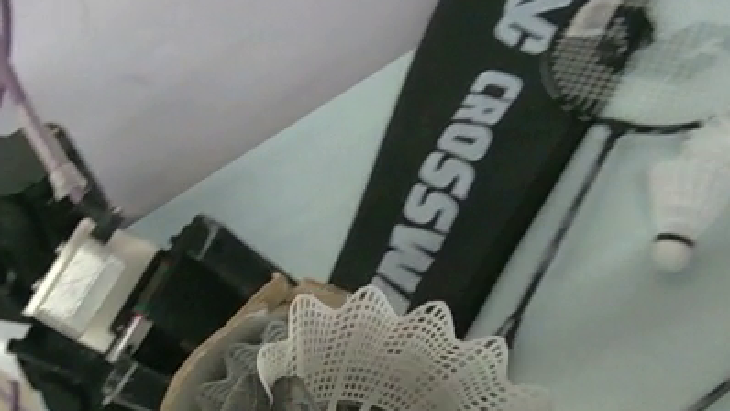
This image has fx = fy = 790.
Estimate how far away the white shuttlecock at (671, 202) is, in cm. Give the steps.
Physical span ≈ 5.0 cm
Edges: (649, 186), (706, 227)
Span in the image = sqrt((706 - 649)^2 + (227 - 186)^2) = 70 px
Distance = focal length * physical span / span in the image = 790 * 5.0 / 70 = 56.4 cm
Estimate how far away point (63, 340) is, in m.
0.568
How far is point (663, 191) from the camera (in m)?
0.594
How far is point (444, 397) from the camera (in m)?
0.157
